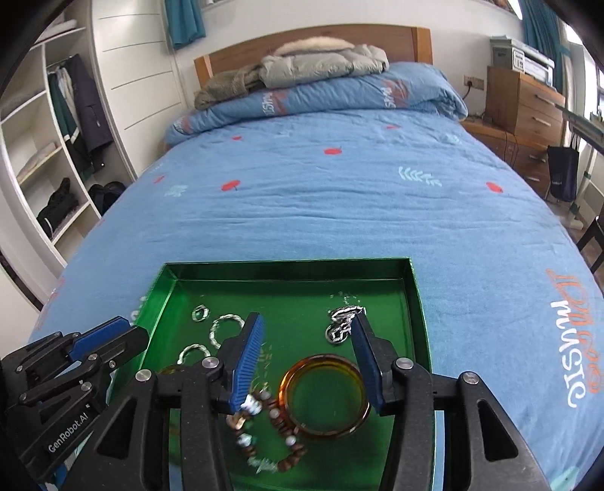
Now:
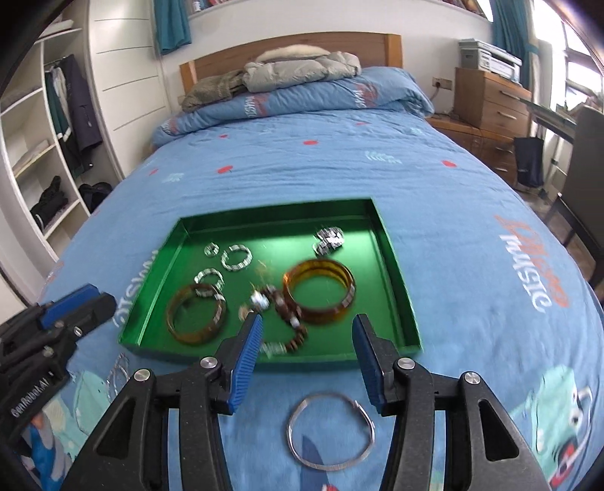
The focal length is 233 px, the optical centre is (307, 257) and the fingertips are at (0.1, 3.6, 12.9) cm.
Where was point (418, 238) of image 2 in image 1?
[462, 316]
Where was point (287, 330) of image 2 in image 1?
[281, 444]
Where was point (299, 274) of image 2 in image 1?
[301, 372]
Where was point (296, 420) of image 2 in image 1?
out of view
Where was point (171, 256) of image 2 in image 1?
[158, 310]
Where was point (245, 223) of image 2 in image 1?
[243, 277]
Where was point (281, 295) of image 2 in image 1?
[277, 406]
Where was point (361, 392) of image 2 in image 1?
out of view
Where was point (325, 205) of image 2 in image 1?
[346, 264]
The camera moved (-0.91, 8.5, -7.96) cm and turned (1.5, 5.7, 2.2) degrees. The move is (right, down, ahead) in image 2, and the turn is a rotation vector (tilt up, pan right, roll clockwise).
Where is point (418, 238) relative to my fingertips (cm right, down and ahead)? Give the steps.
Match in image 1: (462, 316)
Lens distortion: too large to triangulate
Depth by eye ~ 29.1 cm
Right of the camera ~ 15.1 cm
Down from the camera ~ -2.5 cm
Offset = (right, down, depth) - fingertips = (15.1, -2.5, 29.1) - (0.1, 3.6, 12.9) = (15.0, -6.1, 16.2) cm
Is that point where the fingertips would close? no
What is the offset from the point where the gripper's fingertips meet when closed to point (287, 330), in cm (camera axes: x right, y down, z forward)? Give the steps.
Match in image 1: (281, 444)
Lens distortion: too large to triangulate
Depth by eye ~ 21.7 cm
Right of the camera ~ -1.9 cm
Down from the camera ~ 7.0 cm
Offset = (right, down, depth) - fingertips = (-1.9, 7.0, 21.7) - (0.1, 3.6, 12.9) = (-2.0, 3.4, 8.8) cm
Is that point where the fingertips would close? no
